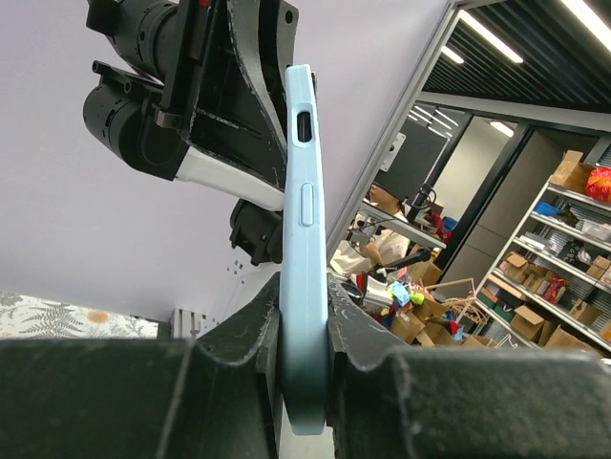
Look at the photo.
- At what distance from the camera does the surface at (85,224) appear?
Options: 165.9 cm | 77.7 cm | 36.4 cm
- 77.7 cm
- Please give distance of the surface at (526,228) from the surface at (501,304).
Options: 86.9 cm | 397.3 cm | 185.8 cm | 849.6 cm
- 86.9 cm
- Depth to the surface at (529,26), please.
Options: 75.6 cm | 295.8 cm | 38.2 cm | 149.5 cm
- 295.8 cm
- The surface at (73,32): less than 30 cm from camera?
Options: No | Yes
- No
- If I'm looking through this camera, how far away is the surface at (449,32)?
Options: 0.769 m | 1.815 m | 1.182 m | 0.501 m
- 0.769 m
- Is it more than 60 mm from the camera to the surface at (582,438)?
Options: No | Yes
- No
